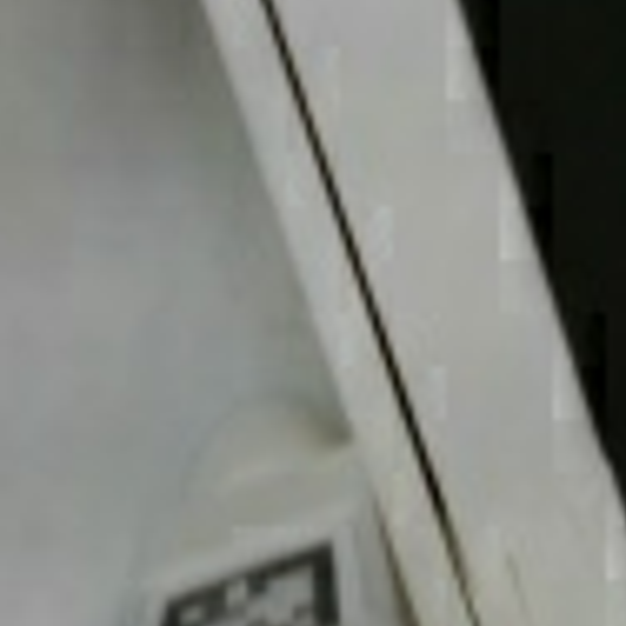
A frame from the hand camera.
The camera depth at the point at (96, 596) is 7 in.
Seen from the camera, the point at (63, 149) lies at a depth of 7 in.
From where the picture was taken, the point at (349, 616) is about 4 in away.
Comparing how far the point at (76, 616) and the point at (622, 582) are from the camera, the nearer is the point at (622, 582).
The camera's distance to the point at (143, 462) comes out to 7 in.
